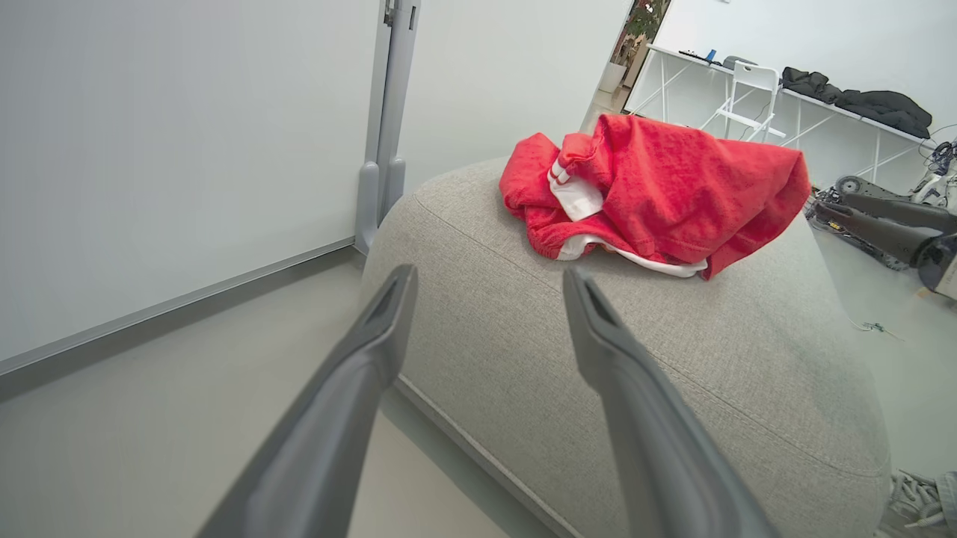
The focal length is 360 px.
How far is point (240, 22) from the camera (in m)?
0.401
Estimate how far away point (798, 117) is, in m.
2.569
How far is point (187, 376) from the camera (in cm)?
48.9
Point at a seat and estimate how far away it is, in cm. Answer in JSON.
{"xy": [759, 77], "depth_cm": 212.6}
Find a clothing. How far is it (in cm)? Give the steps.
Pixel: (673, 195)
Endpoints: (502, 175), (795, 215)
Span in the image = √((795 - 502)² + (215 - 175)²) = 296 px
Actual span ≈ 26.7 cm
Distance from the camera = focal length · actual span / span in the image = 360 · 26.7 / 296 = 32.5 cm
